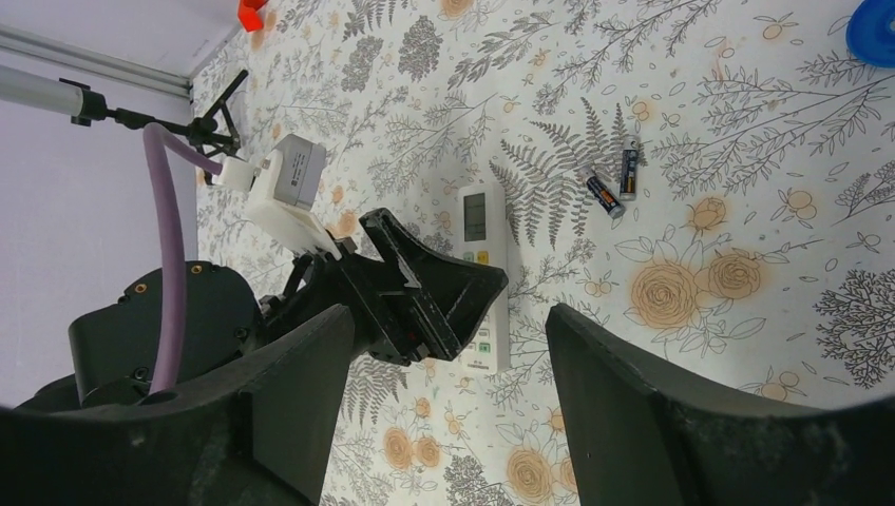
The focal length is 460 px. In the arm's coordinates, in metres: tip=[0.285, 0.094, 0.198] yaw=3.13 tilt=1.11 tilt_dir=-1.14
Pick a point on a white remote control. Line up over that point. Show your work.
White remote control: pixel (479, 236)
Spot straight below the gripper: (648, 299)
Error right in the image ≈ -0.121 m
Error up in the image ≈ 0.049 m
Image right, in the arm's axes = (cos(yaw), sin(yaw)) = (cos(3.13), sin(3.13)) = (-1.000, 0.012)
Image up, in the arm's axes = (-sin(yaw), cos(yaw)) = (-0.012, -1.000)
Move = error right × image right + error up × image up = -0.121 × (-1.000, 0.012) + 0.049 × (-0.012, -1.000) = (0.120, -0.050) m
New position = tip + move = (0.285, 0.094) + (0.120, -0.050) = (0.405, 0.044) m
Distance to move = √(0.120² + (-0.050)²) = 0.130 m
Already lined up (within 0.02 m)? 0.130 ≥ 0.02, so no
